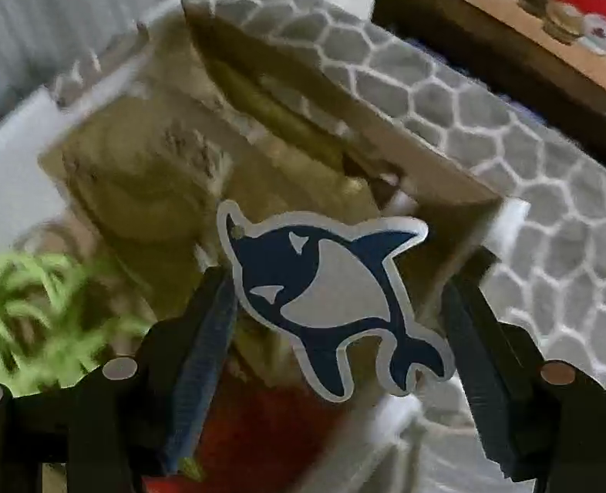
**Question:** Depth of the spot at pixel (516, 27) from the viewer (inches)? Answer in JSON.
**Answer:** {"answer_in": 20.0}

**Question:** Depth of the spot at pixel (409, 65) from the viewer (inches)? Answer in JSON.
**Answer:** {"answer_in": 10.0}

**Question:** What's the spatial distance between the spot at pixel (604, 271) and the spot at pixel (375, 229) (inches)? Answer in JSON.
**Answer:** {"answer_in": 6.3}

